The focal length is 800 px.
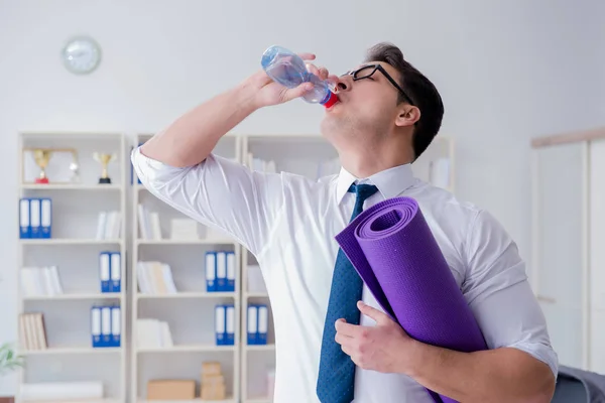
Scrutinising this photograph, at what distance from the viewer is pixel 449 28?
507 cm

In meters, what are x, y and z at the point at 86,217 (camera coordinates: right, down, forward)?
(-1.29, 0.09, 4.82)

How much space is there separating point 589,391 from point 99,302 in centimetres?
298

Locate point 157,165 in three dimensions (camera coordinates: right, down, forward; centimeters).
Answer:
(-27, -7, 151)

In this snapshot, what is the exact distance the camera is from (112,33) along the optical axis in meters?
4.83

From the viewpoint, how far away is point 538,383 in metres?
1.33

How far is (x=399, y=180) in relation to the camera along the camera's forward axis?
5.21ft

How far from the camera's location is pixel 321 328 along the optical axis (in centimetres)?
147

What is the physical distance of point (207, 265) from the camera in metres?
4.68

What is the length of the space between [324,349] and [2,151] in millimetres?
3870

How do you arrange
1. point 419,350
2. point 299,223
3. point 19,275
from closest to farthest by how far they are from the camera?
point 419,350, point 299,223, point 19,275

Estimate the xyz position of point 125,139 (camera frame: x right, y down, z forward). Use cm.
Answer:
(-105, -37, 475)

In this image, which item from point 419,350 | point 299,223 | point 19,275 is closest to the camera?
point 419,350

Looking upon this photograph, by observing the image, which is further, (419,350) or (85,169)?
(85,169)

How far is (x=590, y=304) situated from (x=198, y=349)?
224 cm

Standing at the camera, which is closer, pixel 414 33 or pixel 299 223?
pixel 299 223

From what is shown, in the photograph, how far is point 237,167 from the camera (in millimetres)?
1593

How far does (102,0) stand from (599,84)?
317 cm

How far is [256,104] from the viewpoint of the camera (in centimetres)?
149

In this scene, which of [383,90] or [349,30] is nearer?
[383,90]

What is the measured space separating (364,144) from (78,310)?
3.61 metres

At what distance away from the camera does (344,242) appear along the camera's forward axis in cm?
126

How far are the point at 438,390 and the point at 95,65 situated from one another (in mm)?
3974
